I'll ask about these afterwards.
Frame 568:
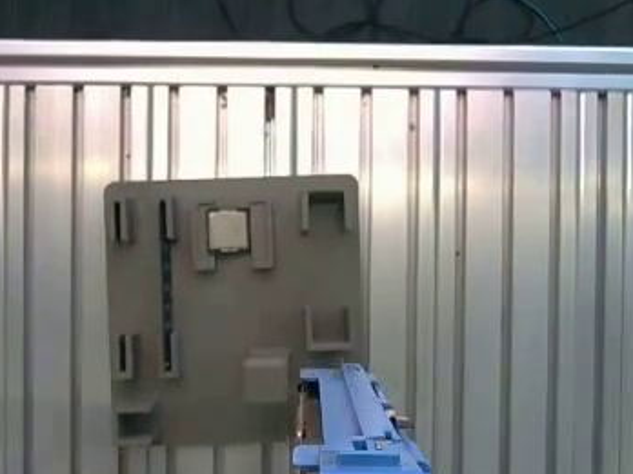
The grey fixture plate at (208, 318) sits 59 cm from the camera.
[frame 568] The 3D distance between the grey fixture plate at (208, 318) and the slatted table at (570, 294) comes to 30 cm.
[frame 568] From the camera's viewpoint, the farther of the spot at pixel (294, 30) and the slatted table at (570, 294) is the spot at pixel (294, 30).
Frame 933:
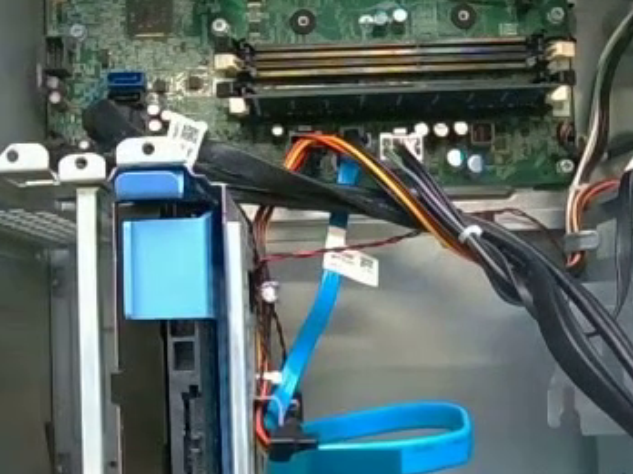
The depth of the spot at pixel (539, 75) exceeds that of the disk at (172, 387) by 14 cm.
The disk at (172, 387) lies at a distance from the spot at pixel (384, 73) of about 19 cm.
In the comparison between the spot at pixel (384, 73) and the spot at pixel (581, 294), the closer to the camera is the spot at pixel (581, 294).
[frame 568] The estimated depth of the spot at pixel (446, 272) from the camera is 60 cm.
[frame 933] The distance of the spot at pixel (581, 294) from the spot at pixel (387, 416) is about 9 cm.
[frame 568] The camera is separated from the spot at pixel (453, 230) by 61 cm.
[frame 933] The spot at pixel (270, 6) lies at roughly 34 cm from the camera.
